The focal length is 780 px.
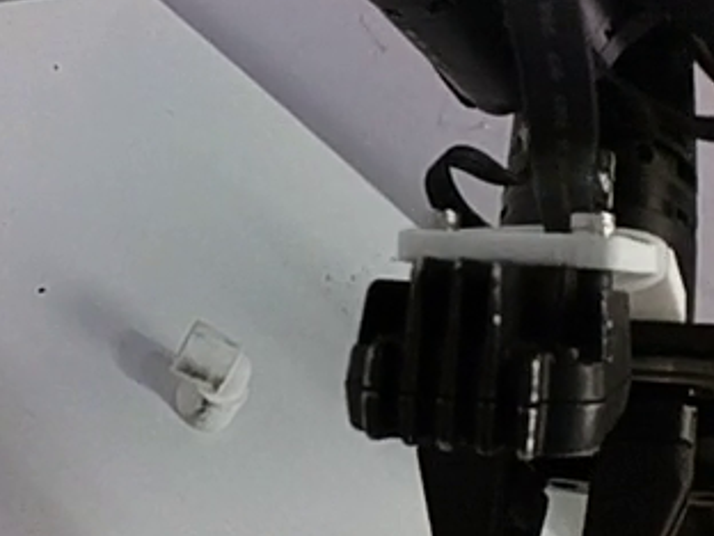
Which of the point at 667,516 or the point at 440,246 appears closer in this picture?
the point at 440,246

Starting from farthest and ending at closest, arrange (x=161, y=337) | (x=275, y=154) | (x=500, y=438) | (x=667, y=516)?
(x=275, y=154) → (x=161, y=337) → (x=667, y=516) → (x=500, y=438)

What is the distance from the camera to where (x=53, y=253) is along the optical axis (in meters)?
0.488

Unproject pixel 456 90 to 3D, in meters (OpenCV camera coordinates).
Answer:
(0.026, -0.046, 0.198)

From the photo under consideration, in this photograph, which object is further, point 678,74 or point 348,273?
point 348,273

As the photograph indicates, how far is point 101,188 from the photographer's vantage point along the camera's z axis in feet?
1.819

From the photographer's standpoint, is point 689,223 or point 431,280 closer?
point 431,280

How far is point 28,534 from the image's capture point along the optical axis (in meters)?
0.353

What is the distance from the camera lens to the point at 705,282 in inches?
26.20

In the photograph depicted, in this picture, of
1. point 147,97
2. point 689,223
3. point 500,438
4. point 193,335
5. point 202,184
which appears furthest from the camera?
point 147,97

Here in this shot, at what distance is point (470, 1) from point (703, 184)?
55.3cm

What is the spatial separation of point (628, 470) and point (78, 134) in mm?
530

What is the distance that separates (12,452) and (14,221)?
6.90 inches

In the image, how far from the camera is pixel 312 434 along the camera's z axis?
502 mm

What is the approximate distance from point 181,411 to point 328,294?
187 mm

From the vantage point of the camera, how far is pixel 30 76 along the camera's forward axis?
60.1cm

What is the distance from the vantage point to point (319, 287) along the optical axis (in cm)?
60.8

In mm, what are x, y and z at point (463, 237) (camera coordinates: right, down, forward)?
(14, -4, 99)

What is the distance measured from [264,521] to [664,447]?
0.326 meters

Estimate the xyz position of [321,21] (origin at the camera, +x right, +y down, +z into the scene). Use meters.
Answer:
(-0.034, -0.246, 0.753)

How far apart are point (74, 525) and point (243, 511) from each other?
10.2cm

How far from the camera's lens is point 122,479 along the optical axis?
40.5 cm

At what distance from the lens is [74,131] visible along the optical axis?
1.910ft
